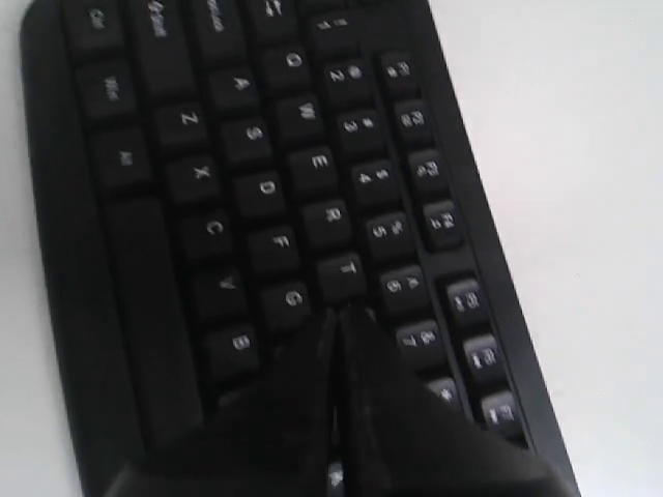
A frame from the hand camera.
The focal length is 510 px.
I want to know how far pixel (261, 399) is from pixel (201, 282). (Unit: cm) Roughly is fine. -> Around 9 centimeters
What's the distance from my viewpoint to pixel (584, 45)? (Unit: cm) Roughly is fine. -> Around 22 centimeters
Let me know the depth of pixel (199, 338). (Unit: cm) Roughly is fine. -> Around 16 centimeters
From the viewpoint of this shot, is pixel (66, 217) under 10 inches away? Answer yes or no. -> Yes
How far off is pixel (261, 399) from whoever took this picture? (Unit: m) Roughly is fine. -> Around 0.07 meters
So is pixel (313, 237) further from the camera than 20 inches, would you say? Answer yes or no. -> No
